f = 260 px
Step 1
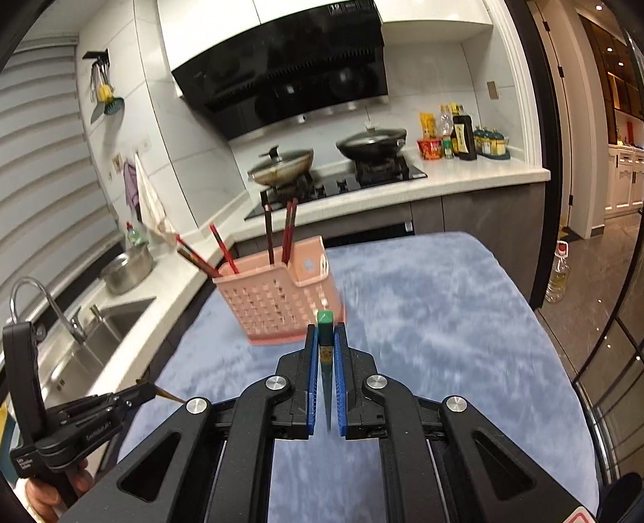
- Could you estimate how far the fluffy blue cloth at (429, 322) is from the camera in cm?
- 36.0 cm
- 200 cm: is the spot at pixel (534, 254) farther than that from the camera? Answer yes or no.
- no
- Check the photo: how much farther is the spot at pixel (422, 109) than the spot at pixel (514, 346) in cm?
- 88.5 cm
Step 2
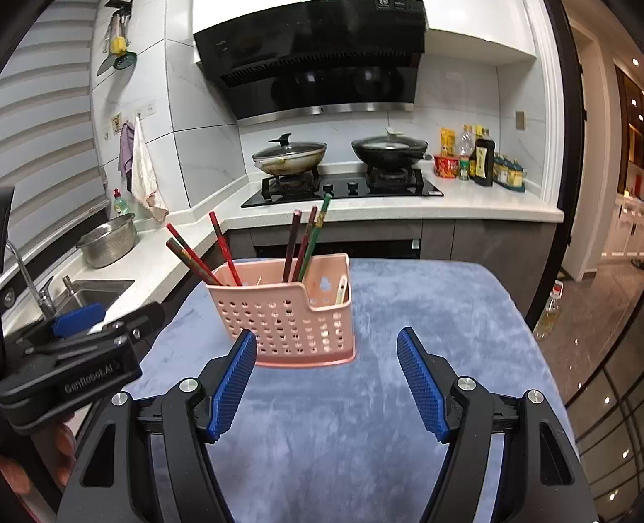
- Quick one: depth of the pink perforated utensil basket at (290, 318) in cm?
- 31.5 cm
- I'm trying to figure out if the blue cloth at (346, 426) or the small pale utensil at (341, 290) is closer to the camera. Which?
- the blue cloth
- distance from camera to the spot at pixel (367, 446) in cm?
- 23.5 cm
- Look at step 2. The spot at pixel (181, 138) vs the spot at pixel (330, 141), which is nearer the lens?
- the spot at pixel (181, 138)
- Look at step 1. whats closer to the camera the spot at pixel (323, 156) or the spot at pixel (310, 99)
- the spot at pixel (310, 99)
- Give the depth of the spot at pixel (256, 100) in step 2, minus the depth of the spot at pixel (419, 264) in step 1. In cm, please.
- 54.0 cm
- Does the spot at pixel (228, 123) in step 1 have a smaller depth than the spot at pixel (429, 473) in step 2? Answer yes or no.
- no
